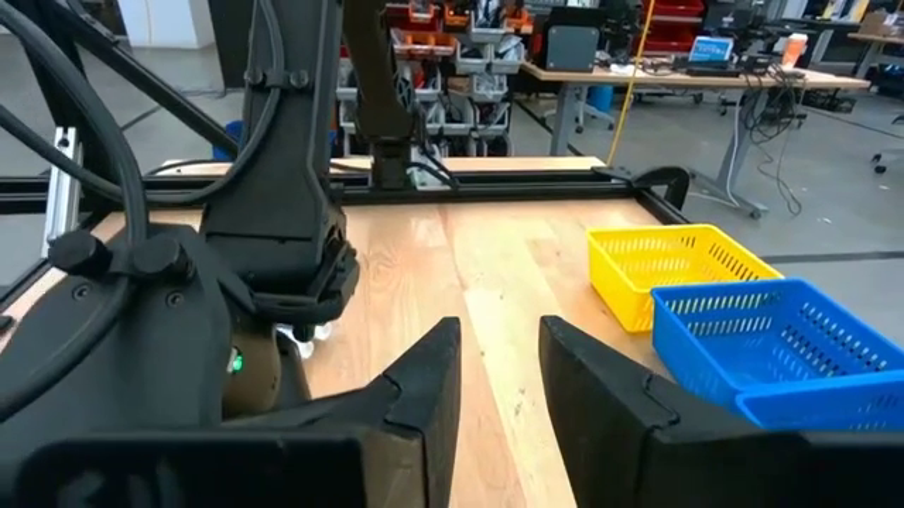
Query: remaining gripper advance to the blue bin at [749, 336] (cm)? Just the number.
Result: 26.6
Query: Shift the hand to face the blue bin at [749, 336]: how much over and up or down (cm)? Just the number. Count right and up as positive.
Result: [+25.8, -15.8]
